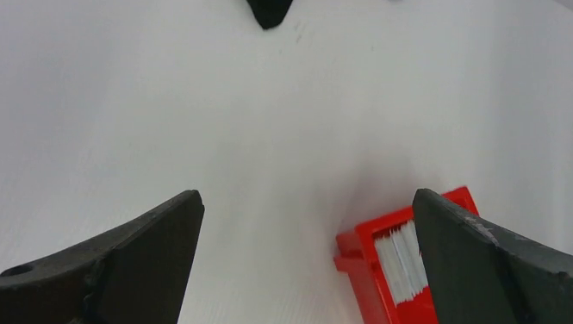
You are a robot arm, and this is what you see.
Would you say the spot at pixel (277, 308) is behind the spot at pixel (555, 82), depth-wise, from the camera's view? Return a boolean.
False
Checking: how far is the spot at pixel (529, 233) from my camera right now? Measure in inches. Digits only.
16.9
Need depth of the spot at pixel (500, 230) from the camera. Measure in inches. Digits only.
3.8
How far into the scene is the spot at pixel (156, 15), counting from the camera? Measure in inches. Digits only.
14.6
